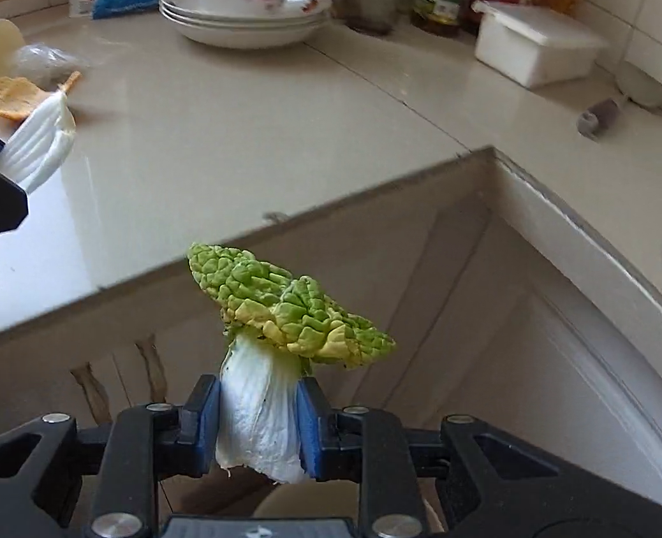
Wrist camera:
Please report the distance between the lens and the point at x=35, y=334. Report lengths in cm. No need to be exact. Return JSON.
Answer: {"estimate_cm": 20}
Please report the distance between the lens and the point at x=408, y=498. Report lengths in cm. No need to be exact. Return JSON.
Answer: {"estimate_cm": 6}
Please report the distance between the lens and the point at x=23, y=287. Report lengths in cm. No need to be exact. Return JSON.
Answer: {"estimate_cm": 20}
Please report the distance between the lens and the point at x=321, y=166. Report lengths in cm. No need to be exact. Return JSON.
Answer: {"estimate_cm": 31}
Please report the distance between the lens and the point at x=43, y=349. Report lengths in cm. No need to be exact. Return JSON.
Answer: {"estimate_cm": 21}
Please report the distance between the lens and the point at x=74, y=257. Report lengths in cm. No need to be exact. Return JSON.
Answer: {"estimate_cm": 22}
